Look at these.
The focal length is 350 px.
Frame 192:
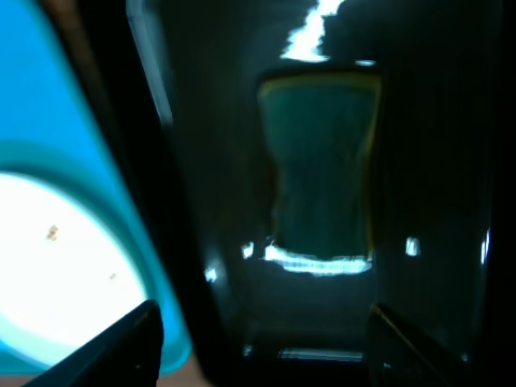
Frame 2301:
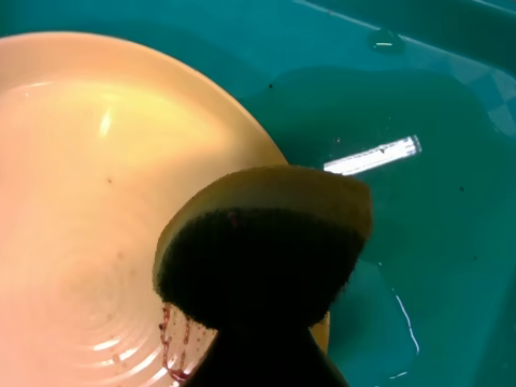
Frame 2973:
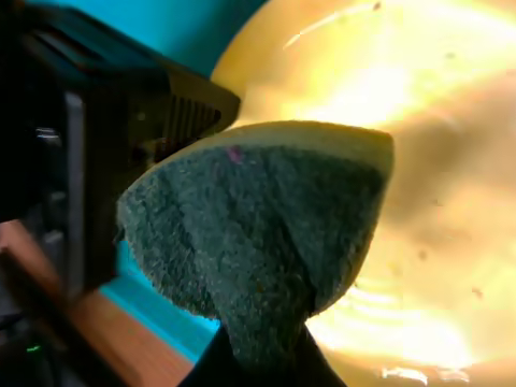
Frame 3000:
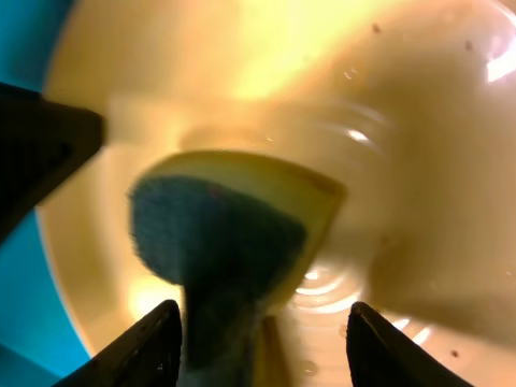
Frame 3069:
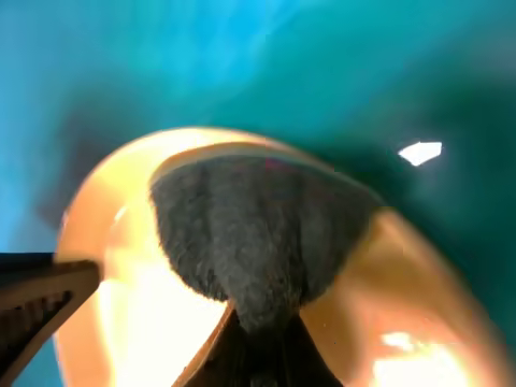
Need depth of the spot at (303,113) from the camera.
11.3 centimetres
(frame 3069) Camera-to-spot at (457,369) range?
9.7 centimetres
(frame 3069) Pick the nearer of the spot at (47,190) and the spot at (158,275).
The spot at (158,275)
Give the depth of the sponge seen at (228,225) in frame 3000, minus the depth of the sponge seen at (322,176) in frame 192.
-10.6 centimetres
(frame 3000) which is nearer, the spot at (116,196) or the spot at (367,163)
The spot at (367,163)
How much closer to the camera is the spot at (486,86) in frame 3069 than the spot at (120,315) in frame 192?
20.5 centimetres
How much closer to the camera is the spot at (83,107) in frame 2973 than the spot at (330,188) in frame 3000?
2.4 centimetres
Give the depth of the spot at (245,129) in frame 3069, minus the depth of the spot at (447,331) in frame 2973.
-2.3 centimetres
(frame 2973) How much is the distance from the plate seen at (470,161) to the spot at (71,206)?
14.0 centimetres
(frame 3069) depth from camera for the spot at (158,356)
16.1 centimetres
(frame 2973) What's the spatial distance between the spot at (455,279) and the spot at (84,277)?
13.9 centimetres
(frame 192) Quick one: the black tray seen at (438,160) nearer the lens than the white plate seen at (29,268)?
Yes
